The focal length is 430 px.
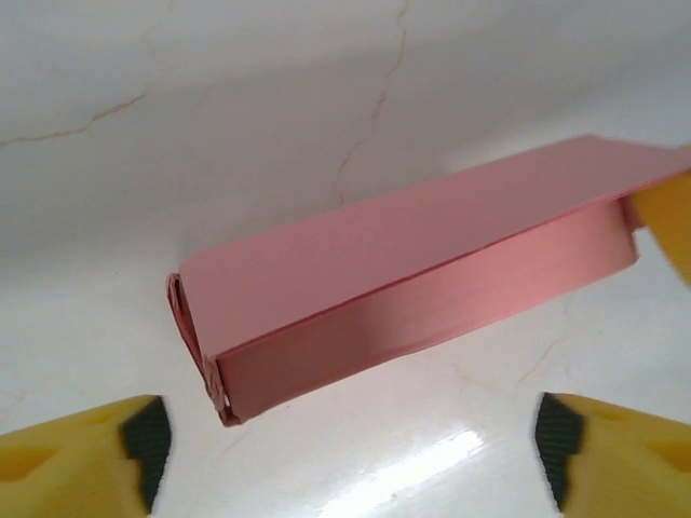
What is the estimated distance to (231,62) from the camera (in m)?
0.214

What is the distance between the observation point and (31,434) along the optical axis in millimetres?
74

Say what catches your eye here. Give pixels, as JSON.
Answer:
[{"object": "paper box", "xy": [410, 292]}]

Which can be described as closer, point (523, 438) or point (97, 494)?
point (97, 494)

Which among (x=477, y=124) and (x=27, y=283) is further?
(x=477, y=124)

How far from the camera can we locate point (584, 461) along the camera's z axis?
0.261ft

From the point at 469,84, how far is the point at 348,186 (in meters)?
0.105

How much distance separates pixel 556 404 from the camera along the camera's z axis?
0.089 metres

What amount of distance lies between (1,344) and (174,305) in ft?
0.225

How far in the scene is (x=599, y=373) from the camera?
26.9 cm

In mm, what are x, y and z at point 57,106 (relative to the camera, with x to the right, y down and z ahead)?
(-129, -68, 188)

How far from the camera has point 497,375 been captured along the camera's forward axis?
0.245 metres

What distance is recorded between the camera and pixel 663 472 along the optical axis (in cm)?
6.1

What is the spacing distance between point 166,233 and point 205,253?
0.079 ft

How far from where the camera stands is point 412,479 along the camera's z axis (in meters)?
0.224

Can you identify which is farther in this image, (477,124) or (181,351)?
(477,124)

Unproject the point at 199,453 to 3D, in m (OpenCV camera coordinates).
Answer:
(-0.067, 0.090, 0.193)

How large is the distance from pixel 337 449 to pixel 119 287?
130 millimetres
